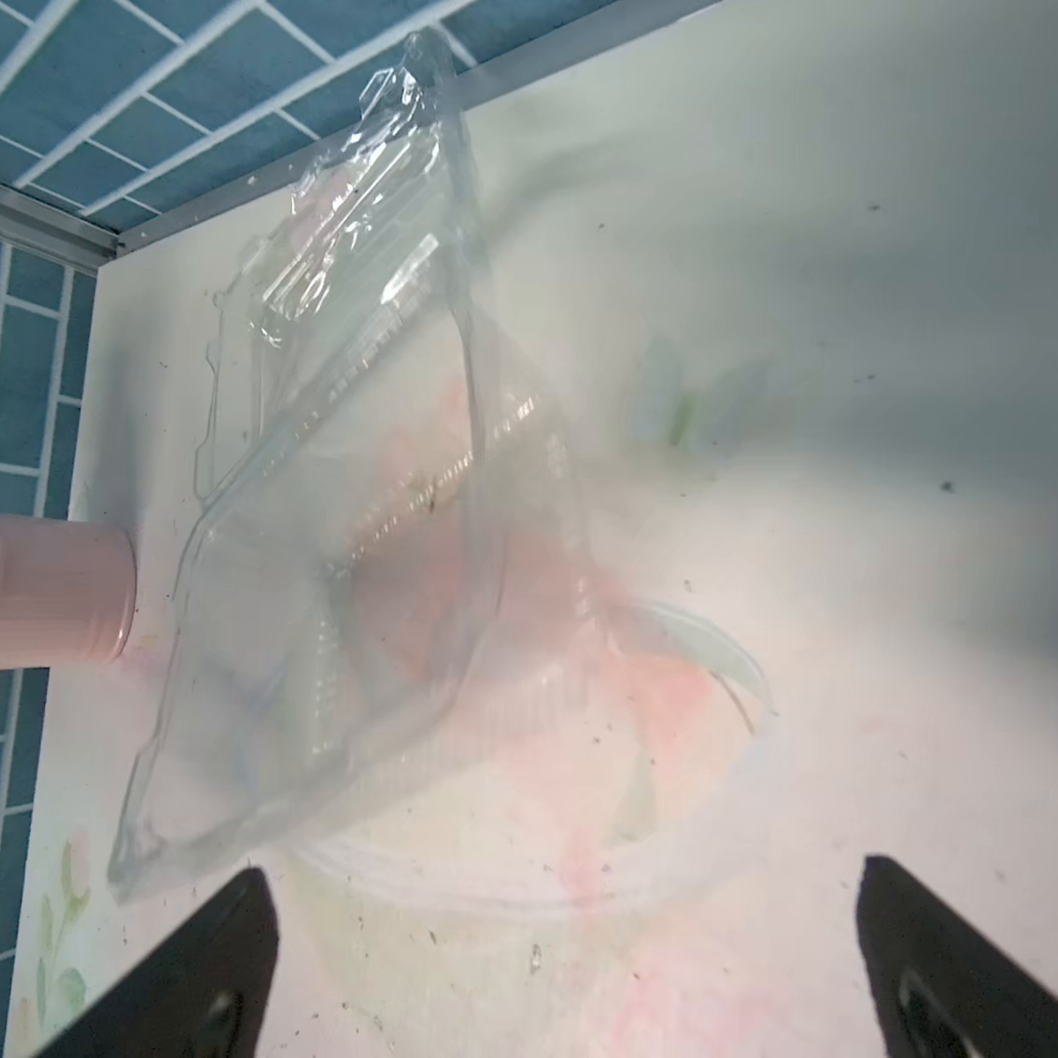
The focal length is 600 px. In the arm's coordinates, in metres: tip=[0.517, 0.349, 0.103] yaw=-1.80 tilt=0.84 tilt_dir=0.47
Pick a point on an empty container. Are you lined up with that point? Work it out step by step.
Empty container: pixel (338, 548)
Going straight down, the gripper lands at: (733, 786)
Error right in the image: about -0.178 m
Error up in the image: about 0.075 m
Image right, in the arm's axes = (cos(yaw), sin(yaw)) = (cos(-1.80), sin(-1.80)) = (-0.227, -0.974)
Image up, in the arm's axes = (-sin(yaw), cos(yaw)) = (0.974, -0.227)
Move = error right * image right + error up * image up = -0.178 * (-0.227, -0.974) + 0.075 * (0.974, -0.227) = (0.113, 0.156) m
Goal = tip + move = (0.517, 0.349) + (0.113, 0.156) = (0.630, 0.505) m
Length of the move = sqrt(0.113^2 + 0.156^2) = 0.193 m
Lined up (within 0.02 m)? 0.193 >= 0.02, so no
